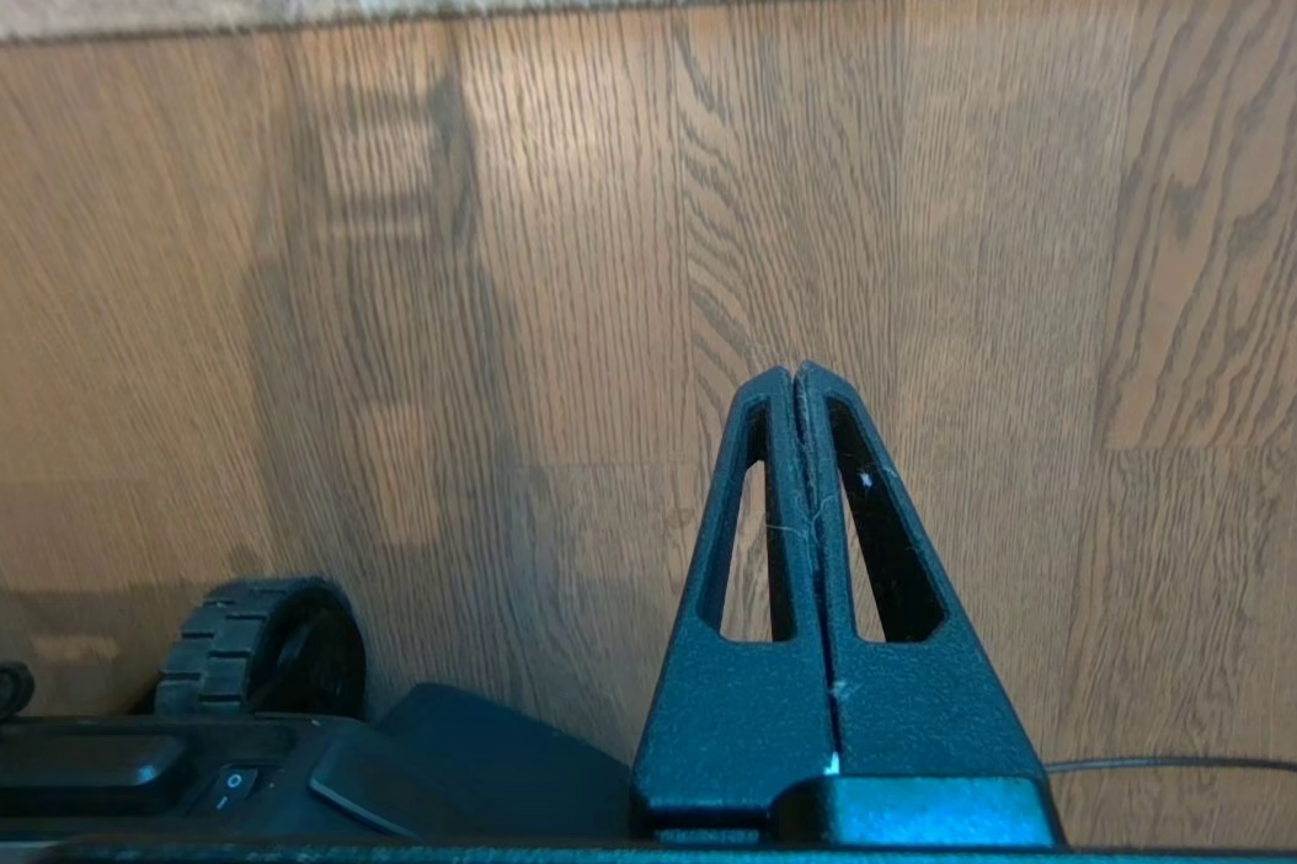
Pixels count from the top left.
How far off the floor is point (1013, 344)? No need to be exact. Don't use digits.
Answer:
zero centimetres
